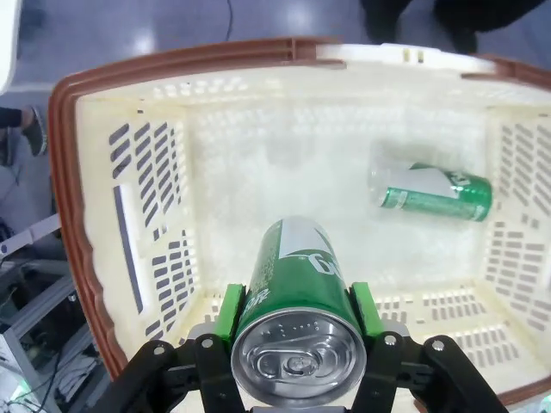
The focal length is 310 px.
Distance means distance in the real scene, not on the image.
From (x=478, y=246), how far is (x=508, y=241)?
6.1cm

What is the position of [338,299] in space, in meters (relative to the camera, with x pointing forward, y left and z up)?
(0.114, -0.024, -0.033)

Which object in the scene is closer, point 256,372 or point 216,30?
point 256,372

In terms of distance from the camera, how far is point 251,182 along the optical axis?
1.131ft

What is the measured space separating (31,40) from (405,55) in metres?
1.894

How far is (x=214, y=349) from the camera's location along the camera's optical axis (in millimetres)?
94

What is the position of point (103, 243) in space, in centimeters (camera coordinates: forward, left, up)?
(17.7, 10.8, -2.0)

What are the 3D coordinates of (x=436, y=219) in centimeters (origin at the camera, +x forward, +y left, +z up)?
(33.9, -19.4, -0.9)

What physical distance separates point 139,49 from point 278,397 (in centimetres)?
139.4

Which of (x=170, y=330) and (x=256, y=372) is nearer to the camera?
(x=256, y=372)

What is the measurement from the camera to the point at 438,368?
0.268 ft

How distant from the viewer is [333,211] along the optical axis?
347mm

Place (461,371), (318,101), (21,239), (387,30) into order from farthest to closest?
(387,30), (21,239), (318,101), (461,371)

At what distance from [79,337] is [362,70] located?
4.982 feet

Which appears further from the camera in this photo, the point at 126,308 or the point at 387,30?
the point at 387,30

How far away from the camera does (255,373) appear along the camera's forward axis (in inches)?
4.17

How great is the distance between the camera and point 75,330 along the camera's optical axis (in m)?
1.233

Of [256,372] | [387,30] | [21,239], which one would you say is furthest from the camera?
[387,30]

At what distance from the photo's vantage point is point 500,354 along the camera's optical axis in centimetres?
22.4

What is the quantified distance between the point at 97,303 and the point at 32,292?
1616 millimetres

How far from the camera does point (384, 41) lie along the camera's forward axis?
1.031 metres

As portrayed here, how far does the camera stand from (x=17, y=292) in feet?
3.989

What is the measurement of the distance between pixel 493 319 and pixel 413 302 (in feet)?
0.337
